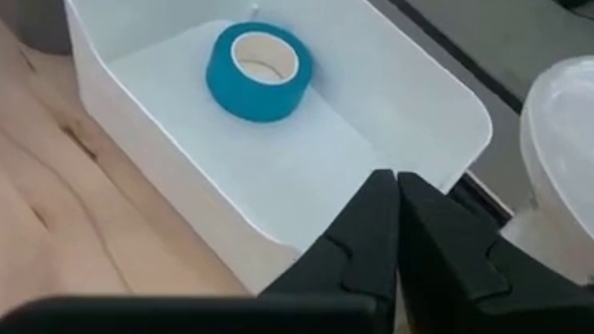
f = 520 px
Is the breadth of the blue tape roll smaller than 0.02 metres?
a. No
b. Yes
a
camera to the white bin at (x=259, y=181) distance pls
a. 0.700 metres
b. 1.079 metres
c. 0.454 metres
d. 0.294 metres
d
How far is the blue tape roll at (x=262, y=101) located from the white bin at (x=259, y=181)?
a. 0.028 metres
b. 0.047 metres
b
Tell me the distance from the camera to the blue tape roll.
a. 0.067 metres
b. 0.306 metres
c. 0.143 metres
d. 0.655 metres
b
